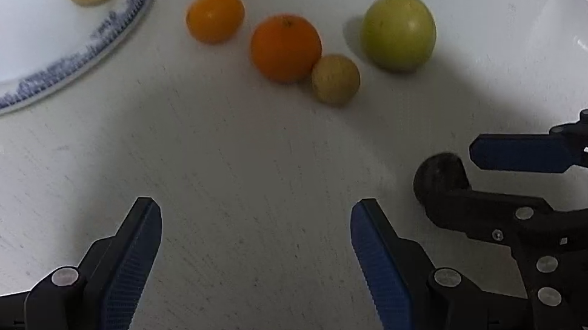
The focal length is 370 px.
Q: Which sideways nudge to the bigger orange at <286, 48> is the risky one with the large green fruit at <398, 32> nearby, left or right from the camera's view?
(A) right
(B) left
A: A
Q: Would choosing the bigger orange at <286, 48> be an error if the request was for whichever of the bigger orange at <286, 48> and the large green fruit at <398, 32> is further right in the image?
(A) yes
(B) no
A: A
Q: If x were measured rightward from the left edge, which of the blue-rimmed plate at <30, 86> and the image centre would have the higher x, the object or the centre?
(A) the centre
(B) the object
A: A
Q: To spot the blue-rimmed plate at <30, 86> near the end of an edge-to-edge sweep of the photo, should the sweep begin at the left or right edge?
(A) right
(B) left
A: A
